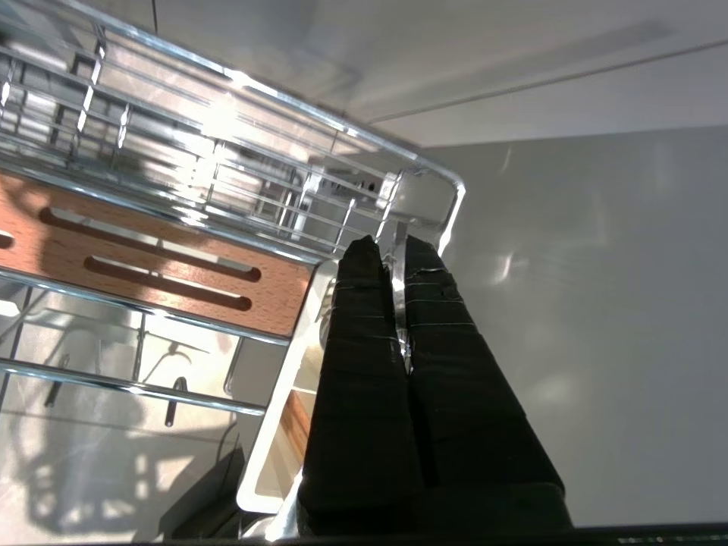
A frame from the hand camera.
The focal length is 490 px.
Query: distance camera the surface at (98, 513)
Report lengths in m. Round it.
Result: 0.87 m
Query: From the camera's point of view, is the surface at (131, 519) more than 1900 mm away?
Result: no
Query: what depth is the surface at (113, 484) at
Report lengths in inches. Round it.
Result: 34 in
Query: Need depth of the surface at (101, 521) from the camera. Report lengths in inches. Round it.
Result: 35 in
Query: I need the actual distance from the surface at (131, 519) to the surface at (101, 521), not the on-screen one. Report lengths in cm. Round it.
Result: 5 cm
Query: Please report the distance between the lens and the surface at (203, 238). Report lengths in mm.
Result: 244 mm
